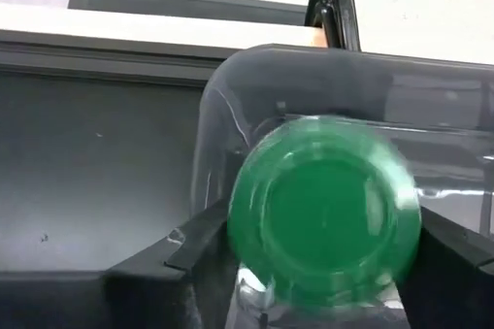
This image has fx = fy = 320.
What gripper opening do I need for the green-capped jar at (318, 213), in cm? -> About 4.6 cm.
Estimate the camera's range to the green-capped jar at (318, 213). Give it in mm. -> About 73 mm.
